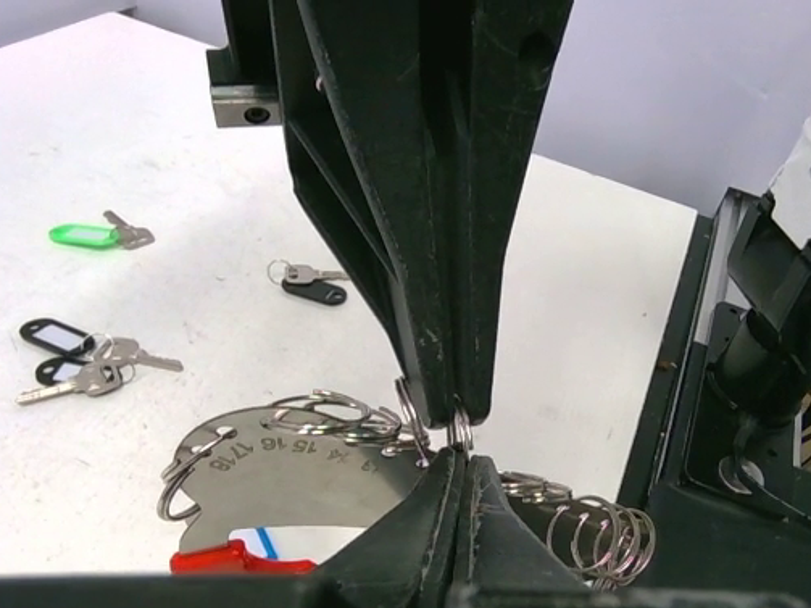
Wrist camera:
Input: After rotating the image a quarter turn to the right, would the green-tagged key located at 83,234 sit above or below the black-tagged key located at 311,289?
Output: above
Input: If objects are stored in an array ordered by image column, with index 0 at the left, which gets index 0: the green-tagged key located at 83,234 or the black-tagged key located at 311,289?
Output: the green-tagged key
